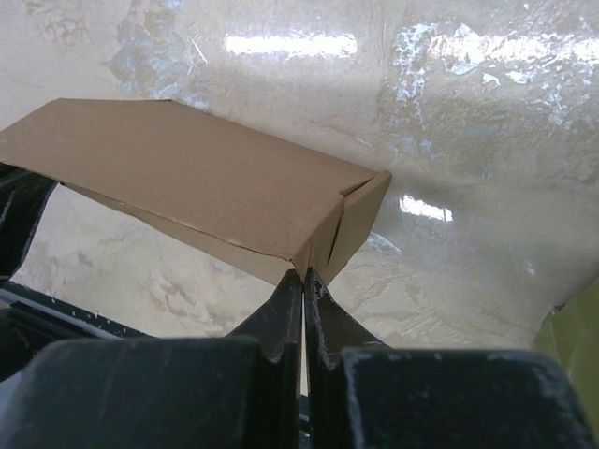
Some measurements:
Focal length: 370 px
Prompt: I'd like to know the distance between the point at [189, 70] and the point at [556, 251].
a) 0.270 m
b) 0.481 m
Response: a

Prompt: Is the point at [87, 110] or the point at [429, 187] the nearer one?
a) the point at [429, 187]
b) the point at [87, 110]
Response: b

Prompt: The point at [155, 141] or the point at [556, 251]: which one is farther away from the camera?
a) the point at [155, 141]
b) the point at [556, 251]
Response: b

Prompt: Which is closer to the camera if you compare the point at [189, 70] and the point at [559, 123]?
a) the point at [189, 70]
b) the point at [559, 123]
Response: b

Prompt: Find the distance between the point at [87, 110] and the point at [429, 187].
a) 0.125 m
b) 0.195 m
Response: b

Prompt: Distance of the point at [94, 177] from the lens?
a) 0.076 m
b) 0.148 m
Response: b

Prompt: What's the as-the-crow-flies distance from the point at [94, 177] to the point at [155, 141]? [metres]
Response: 0.032 m

